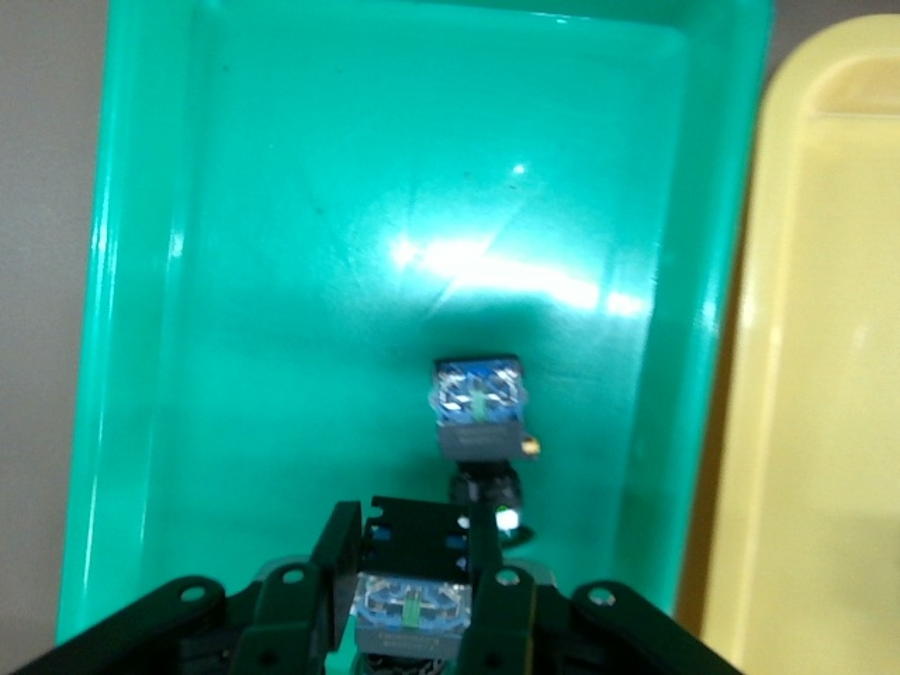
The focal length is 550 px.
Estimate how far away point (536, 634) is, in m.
0.10
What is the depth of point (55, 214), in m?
0.25
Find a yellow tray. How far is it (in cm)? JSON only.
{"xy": [805, 575], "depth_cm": 22.7}
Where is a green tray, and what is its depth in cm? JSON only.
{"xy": [352, 190], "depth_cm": 23.3}
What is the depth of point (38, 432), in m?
0.25
